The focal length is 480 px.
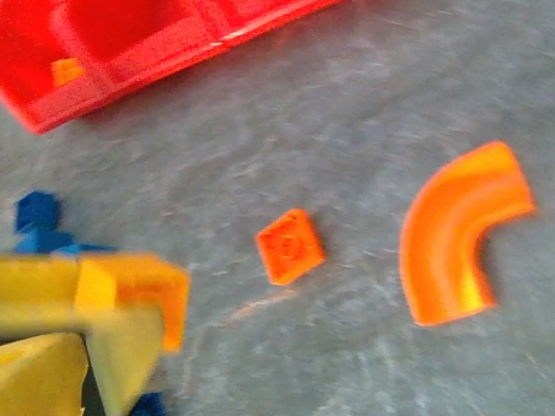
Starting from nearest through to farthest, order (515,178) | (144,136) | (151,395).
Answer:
(515,178)
(151,395)
(144,136)

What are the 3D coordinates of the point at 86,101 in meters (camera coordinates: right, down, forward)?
(-0.153, -0.087, 0.399)

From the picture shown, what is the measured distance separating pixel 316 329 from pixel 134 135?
0.775 feet

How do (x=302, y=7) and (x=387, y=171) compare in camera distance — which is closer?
(x=387, y=171)

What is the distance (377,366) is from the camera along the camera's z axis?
23.7cm

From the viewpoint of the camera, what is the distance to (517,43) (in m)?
0.219

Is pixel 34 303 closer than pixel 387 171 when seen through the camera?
Yes

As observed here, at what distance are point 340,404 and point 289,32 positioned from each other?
0.756ft

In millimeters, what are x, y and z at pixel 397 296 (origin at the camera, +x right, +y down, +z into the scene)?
(60, 44, 237)

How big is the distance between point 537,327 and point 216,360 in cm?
18.8

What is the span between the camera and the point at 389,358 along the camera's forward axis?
0.767ft

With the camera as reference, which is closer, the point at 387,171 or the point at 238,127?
the point at 387,171

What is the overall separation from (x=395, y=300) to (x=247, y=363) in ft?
0.336

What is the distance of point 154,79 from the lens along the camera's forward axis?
1.166ft

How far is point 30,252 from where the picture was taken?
40.7 cm

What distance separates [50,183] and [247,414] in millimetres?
313

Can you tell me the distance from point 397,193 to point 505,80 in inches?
3.04

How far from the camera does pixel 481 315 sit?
0.688 ft

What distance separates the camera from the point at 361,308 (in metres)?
0.248

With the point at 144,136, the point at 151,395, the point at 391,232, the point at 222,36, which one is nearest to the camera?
the point at 391,232

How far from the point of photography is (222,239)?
32.0cm

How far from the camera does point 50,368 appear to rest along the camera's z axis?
8.8cm

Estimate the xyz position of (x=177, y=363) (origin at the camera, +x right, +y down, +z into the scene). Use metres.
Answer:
(-0.064, 0.100, 0.325)
